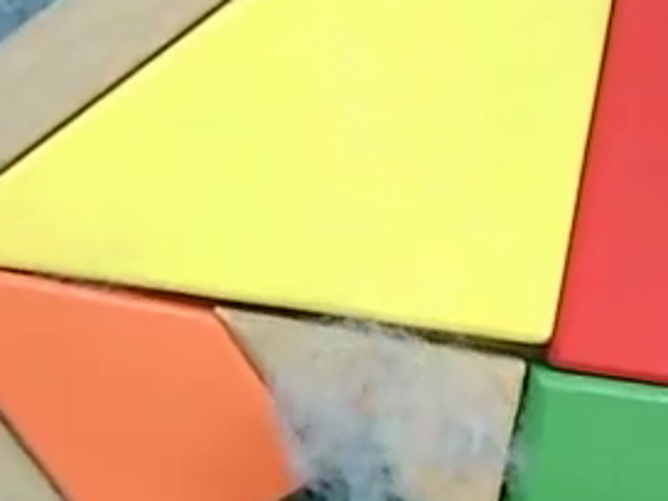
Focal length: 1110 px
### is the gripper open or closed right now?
can't tell, no gripper fingers are visible in the photo.

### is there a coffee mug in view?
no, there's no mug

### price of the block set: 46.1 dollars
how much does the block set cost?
46.1 dollars

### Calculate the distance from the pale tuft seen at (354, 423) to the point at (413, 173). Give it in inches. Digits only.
1.1

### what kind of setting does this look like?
a close-up of colorful flat blocks fitted together

